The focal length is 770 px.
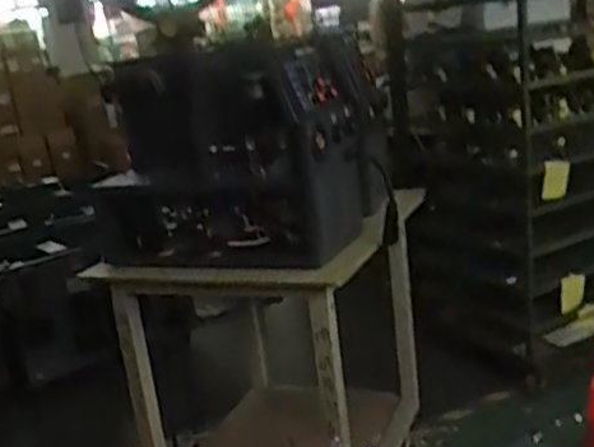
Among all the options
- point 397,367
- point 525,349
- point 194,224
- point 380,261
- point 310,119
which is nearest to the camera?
point 310,119

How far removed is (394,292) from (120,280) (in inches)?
30.21

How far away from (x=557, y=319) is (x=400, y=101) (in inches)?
36.83

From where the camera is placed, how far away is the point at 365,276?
204.5 cm

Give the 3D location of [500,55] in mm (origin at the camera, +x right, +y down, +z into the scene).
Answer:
(723, -598, 2732)

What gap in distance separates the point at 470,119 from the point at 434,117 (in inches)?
6.80

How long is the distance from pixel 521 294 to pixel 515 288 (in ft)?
0.096

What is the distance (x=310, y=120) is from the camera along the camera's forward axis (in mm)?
1467

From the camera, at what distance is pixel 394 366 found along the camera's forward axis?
7.418ft

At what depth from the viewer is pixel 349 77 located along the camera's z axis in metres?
1.707

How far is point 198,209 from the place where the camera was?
5.427ft

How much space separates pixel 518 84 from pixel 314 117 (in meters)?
0.963

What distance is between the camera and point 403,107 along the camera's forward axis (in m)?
2.724

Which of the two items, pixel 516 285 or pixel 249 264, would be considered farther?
pixel 516 285

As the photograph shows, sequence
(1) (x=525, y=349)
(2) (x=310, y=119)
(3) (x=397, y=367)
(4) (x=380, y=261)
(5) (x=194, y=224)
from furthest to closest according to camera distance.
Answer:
1. (1) (x=525, y=349)
2. (3) (x=397, y=367)
3. (4) (x=380, y=261)
4. (5) (x=194, y=224)
5. (2) (x=310, y=119)

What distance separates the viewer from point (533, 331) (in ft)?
8.163

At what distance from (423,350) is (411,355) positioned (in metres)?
0.486

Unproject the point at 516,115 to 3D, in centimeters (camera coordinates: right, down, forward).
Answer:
(65.4, -32.2, 228.0)

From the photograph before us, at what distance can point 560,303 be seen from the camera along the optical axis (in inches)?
97.91

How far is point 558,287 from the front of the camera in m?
2.470

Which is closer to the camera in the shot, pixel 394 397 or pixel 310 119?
pixel 310 119

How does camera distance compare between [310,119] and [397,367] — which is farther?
[397,367]

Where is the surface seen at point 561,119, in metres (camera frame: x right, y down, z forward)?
(0.823, -0.325, 2.384)
